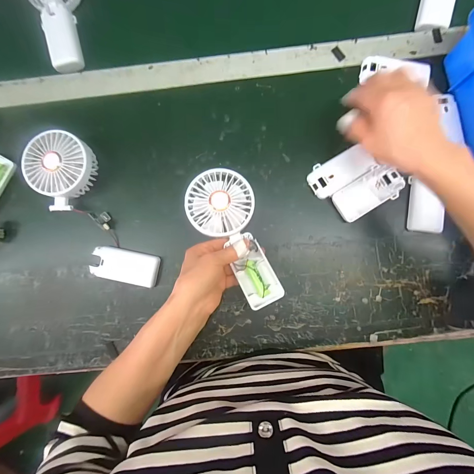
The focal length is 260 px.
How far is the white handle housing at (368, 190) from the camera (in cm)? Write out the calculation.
Edges: (339, 213), (399, 173)
Real size ≈ 9.9 cm
Size in the image = √((399 − 339)² + (213 − 173)²) = 72 px
Distance = focal length × real size ÷ size in the image = 260 × 9.9 ÷ 72 = 35.8 cm
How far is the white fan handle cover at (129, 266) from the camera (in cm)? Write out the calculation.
Edges: (92, 254), (159, 269)
Real size ≈ 9.5 cm
Size in the image = √((159 − 92)² + (269 − 254)²) = 69 px
Distance = focal length × real size ÷ size in the image = 260 × 9.5 ÷ 69 = 35.8 cm
